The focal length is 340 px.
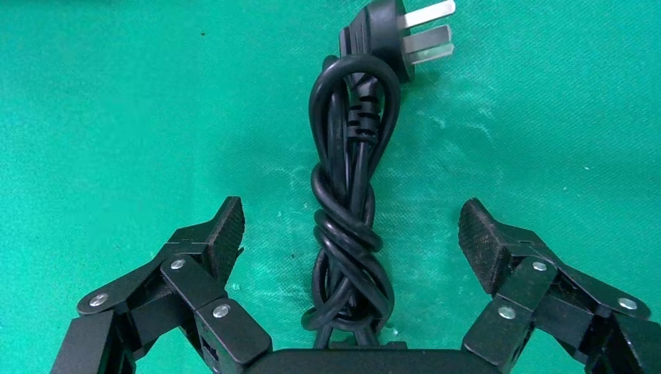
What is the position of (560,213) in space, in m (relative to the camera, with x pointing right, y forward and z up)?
(0.106, 0.156, -0.011)

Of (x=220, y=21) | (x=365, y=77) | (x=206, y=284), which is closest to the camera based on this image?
(x=206, y=284)

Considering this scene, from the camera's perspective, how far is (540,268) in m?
0.103

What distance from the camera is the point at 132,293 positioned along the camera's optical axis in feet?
0.313

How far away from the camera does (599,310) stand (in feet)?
0.300

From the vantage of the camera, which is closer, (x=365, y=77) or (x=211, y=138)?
(x=365, y=77)

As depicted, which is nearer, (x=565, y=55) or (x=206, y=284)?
(x=206, y=284)

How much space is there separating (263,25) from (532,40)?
0.420ft

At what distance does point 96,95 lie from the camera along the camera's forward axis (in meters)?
0.198

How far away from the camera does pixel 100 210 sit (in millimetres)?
207

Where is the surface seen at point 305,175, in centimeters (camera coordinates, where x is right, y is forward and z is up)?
(-1.3, 17.8, 0.8)

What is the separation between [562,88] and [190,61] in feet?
0.604

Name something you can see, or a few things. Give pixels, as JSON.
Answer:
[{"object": "data cable", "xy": [348, 202]}]

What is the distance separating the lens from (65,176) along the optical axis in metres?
0.210

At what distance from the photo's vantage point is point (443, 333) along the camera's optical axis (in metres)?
0.174

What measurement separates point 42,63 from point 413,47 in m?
0.219

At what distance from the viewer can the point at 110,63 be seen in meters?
0.193

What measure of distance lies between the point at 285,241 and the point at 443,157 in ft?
0.304
